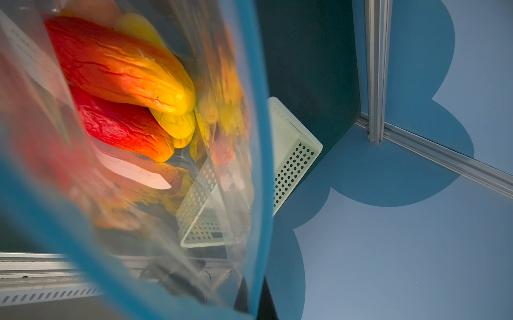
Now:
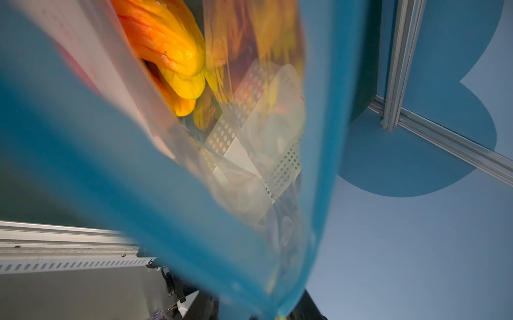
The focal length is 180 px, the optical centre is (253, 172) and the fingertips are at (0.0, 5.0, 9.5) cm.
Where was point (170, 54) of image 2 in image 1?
[162, 98]
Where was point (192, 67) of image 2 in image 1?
[183, 106]
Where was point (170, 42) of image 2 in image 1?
[160, 88]
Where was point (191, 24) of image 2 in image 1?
[178, 72]
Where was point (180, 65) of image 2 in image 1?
[171, 107]
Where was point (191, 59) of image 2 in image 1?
[181, 100]
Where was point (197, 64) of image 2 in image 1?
[187, 104]
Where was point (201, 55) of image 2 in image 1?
[190, 96]
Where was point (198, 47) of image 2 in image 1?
[186, 90]
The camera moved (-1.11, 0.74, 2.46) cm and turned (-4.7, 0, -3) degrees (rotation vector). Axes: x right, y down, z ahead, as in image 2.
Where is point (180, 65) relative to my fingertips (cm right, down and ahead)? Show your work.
Same point in image 1: (171, 107)
Lens distortion: small, but non-square pixels can throw off triangulation
Depth by eye: about 13.4 cm
Right of the camera: about -5.4 cm
Down from the camera: about -7.5 cm
Offset = (right, down, depth) - fingertips = (-5.4, -7.5, 13.4) - (0.0, 5.0, 9.5) = (-5.4, -12.5, 3.9) cm
If I closed now, would that point be between the fingertips? no
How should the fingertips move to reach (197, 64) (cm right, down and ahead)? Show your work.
Same point in image 1: (187, 104)
Lens distortion: small, but non-square pixels can throw off triangulation
Depth by eye: about 13.6 cm
Right of the camera: about -4.2 cm
Down from the camera: about -7.7 cm
Offset = (right, down, depth) - fingertips = (-4.2, -7.7, 13.6) - (0.0, 5.0, 9.5) = (-4.2, -12.7, 4.1) cm
If I closed now, would that point be between the fingertips? no
